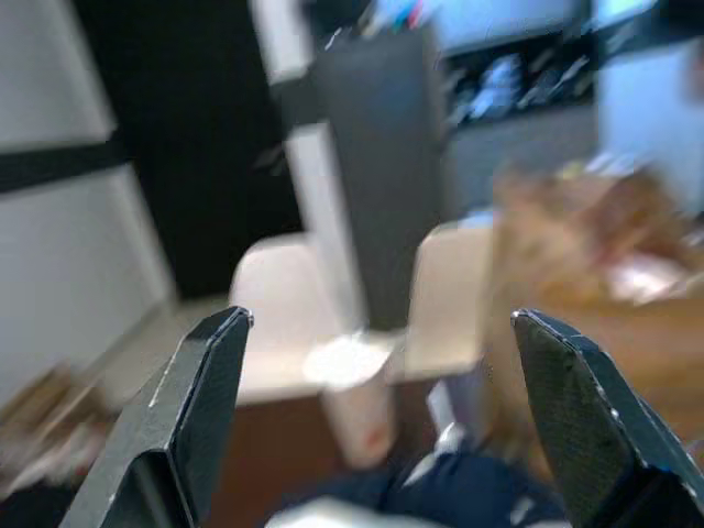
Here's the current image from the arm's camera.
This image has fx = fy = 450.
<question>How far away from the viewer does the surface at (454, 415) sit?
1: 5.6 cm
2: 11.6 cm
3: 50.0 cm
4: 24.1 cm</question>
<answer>3</answer>
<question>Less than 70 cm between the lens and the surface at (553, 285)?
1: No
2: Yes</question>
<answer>2</answer>
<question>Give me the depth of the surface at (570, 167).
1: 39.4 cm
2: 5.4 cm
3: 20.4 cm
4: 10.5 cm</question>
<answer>1</answer>
